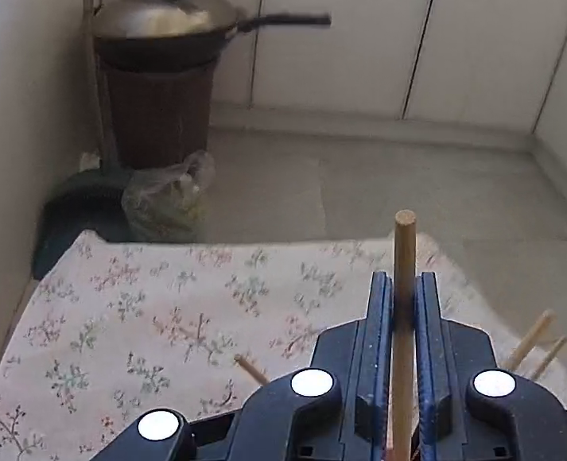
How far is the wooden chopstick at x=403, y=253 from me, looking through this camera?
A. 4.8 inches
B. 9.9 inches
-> A
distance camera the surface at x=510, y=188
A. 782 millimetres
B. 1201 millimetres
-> B
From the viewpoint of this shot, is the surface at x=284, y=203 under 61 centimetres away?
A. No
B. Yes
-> A
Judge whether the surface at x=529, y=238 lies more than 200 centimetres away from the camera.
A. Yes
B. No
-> B
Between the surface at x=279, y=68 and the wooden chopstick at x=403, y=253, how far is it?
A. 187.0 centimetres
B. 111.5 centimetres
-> B
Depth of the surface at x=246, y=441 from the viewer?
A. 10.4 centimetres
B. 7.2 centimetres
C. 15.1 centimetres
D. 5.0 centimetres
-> B
